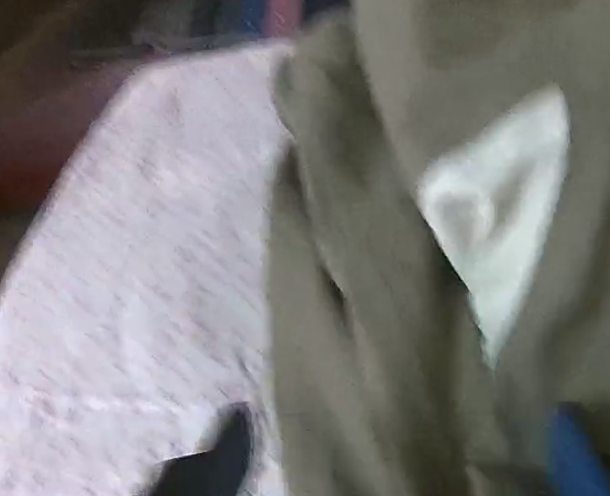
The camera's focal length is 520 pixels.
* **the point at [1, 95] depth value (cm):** 136.2
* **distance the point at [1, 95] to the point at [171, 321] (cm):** 149.9
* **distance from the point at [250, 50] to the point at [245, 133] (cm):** 15.8
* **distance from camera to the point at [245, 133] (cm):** 37.5
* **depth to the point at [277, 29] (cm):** 117.8
